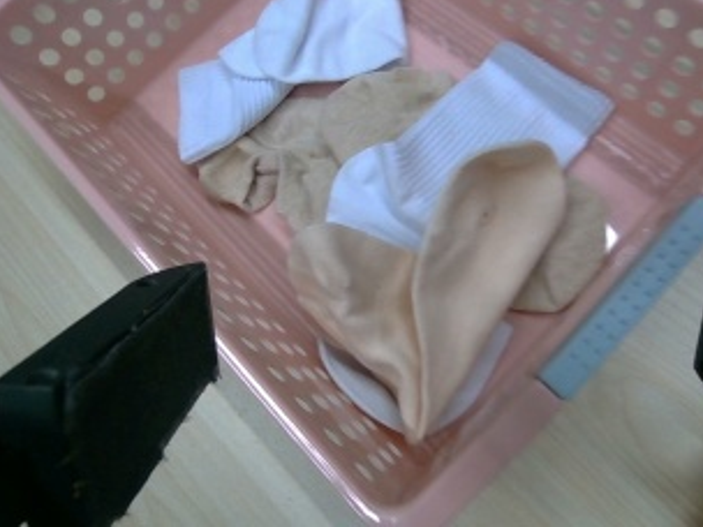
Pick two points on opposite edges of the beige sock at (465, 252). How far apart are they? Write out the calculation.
Actual span ≈ 11.9 cm
Edge pixels: (345, 348), (563, 175)
Span in pixels = √((563 - 345)² + (348 - 175)²) = 278 px
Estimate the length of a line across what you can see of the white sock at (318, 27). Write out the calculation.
Actual span ≈ 8.1 cm
Edge pixels: (255, 27), (403, 27)
Span in pixels = 403 - 255 = 148 px
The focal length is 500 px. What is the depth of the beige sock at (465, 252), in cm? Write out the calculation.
Depth = focal length × actual span / span in pixels = 500 × 11.9 / 278 = 21.4 cm
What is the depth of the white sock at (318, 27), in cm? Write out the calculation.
Depth = focal length × actual span / span in pixels = 500 × 8.1 / 148 = 27.4 cm
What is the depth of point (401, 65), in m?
0.275
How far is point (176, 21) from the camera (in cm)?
28.9
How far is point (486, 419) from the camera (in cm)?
16.7
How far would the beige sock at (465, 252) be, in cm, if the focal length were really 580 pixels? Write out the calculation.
Depth = focal length × actual span / span in pixels = 580 × 11.9 / 278 = 24.8 cm
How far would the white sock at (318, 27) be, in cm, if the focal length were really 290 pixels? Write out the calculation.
Depth = focal length × actual span / span in pixels = 290 × 8.1 / 148 = 15.9 cm
